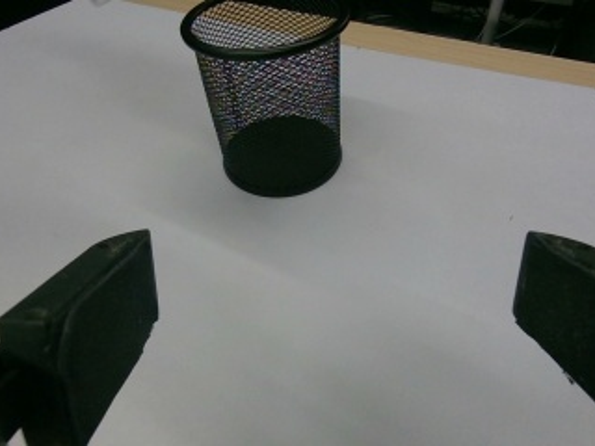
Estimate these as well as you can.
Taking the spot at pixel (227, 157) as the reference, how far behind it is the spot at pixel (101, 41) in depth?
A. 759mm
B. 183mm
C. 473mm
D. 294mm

B. 183mm

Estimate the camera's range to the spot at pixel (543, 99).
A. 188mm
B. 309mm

B. 309mm

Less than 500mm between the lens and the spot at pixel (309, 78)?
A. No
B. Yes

B. Yes

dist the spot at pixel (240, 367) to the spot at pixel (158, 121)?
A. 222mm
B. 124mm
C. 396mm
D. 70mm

A. 222mm

